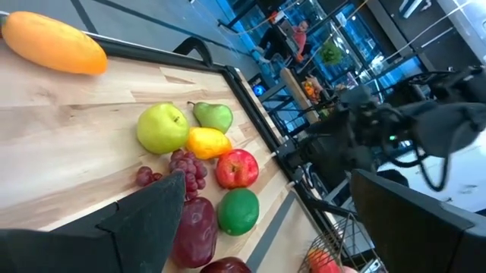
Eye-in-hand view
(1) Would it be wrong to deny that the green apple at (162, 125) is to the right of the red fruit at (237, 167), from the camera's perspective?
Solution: No
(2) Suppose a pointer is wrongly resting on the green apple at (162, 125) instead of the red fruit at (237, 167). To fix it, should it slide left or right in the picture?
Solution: Right
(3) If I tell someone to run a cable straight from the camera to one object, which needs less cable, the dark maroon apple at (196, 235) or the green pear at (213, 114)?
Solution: The dark maroon apple
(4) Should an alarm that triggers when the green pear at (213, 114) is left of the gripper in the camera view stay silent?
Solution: No
